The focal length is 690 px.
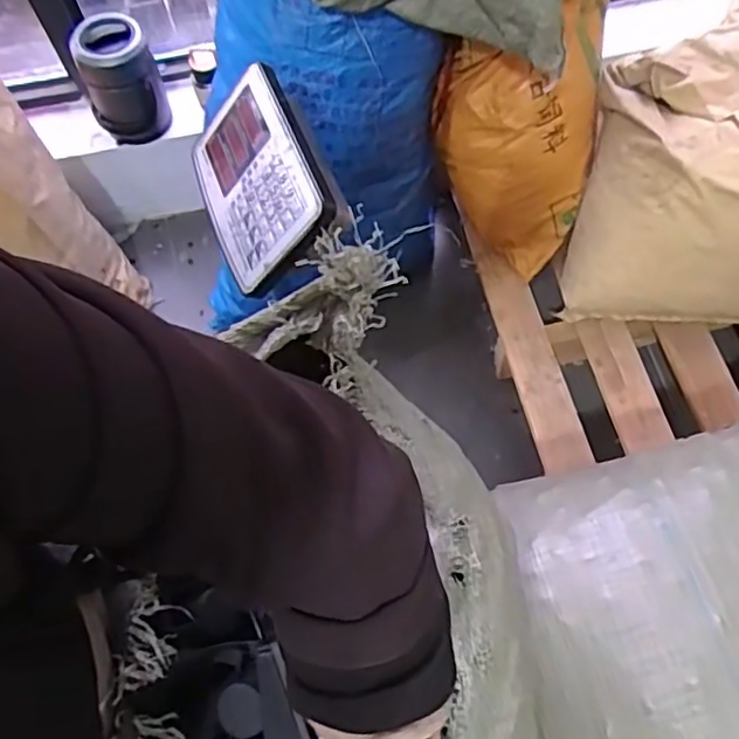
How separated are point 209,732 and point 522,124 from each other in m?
1.026

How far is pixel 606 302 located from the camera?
1.242 m

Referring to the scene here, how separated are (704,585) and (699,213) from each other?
2.159 feet

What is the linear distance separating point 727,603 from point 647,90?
2.956 feet

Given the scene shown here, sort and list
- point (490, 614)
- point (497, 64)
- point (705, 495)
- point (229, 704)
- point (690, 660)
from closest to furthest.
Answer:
point (229, 704) → point (490, 614) → point (690, 660) → point (705, 495) → point (497, 64)

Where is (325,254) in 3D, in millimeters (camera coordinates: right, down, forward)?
(-30, -79, 474)

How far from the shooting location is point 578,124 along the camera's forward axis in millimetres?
1195

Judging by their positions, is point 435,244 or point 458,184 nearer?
point 458,184

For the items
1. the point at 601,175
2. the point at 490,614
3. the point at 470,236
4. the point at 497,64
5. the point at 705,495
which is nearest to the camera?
the point at 490,614

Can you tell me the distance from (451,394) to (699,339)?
474 mm

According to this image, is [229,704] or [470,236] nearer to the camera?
[229,704]

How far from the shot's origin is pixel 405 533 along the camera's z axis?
0.960 feet

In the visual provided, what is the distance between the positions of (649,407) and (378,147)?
0.646 m

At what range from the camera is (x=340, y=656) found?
0.294 metres

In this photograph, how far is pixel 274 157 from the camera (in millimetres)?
761

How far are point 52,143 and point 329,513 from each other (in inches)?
61.41

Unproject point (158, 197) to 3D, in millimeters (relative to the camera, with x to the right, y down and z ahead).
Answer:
(-494, -404, 1613)

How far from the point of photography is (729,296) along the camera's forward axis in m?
1.223

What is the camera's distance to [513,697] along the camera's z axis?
43.5 centimetres

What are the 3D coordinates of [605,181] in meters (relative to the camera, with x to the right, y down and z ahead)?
(0.423, -0.337, 1.237)

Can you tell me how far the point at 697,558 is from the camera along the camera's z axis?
2.401 ft

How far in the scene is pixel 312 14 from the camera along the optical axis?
37.50 inches
